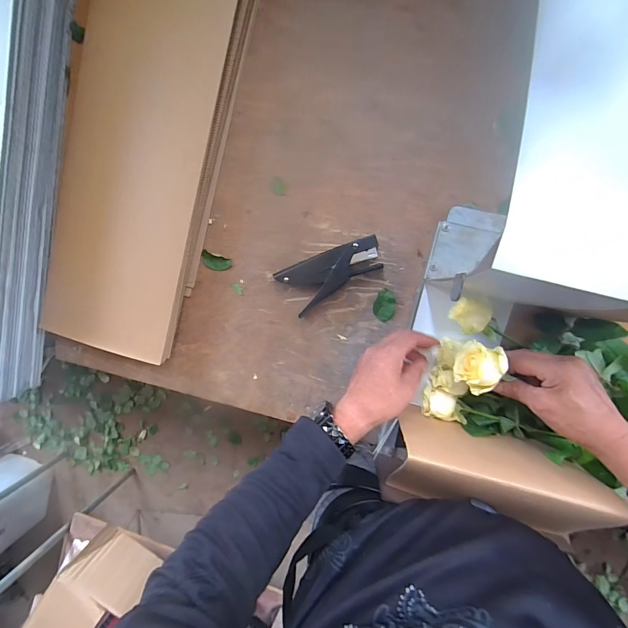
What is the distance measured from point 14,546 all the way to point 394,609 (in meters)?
1.816

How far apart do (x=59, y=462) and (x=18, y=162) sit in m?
1.421

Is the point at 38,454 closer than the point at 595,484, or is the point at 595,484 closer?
the point at 595,484

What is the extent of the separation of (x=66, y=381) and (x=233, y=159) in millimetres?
1323

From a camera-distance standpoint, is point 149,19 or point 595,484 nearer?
point 595,484

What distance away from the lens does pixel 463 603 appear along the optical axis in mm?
239

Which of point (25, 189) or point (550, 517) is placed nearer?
point (550, 517)

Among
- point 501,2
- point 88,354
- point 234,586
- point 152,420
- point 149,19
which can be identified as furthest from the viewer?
point 152,420

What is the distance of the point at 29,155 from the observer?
19.09 inches

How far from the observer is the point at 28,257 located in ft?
1.702

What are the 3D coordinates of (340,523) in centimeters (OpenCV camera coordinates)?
(3.0, 23.6, 38.7)

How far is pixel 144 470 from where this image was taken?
1.383 metres

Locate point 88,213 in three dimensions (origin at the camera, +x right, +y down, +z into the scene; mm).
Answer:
(-342, -153, 523)

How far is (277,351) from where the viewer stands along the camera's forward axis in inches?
21.01

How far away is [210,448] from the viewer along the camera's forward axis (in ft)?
4.403

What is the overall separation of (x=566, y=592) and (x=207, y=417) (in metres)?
1.239

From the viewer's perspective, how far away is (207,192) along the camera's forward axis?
51.3 cm

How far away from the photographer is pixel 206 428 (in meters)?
1.338

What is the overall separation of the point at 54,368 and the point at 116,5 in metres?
1.341

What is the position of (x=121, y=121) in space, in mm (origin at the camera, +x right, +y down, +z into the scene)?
(-285, -285, 510)

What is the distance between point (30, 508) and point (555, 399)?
74.00 inches

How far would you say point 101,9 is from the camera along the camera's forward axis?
0.470 meters

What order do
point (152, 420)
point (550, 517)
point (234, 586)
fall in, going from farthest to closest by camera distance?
point (152, 420), point (550, 517), point (234, 586)
